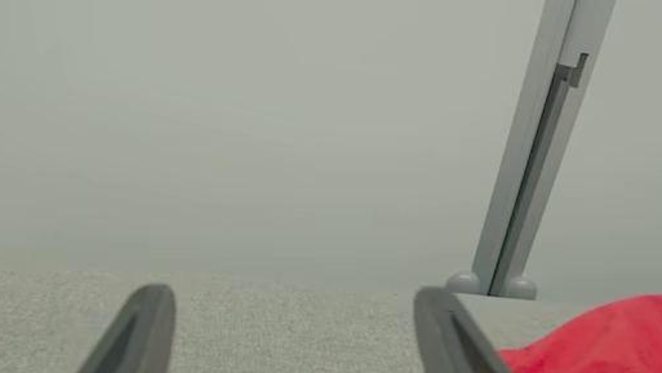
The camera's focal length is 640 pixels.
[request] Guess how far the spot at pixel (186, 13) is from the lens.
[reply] 63.3 cm.
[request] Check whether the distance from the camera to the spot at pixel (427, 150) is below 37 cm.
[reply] No.
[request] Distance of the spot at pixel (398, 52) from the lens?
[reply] 65.6 cm.
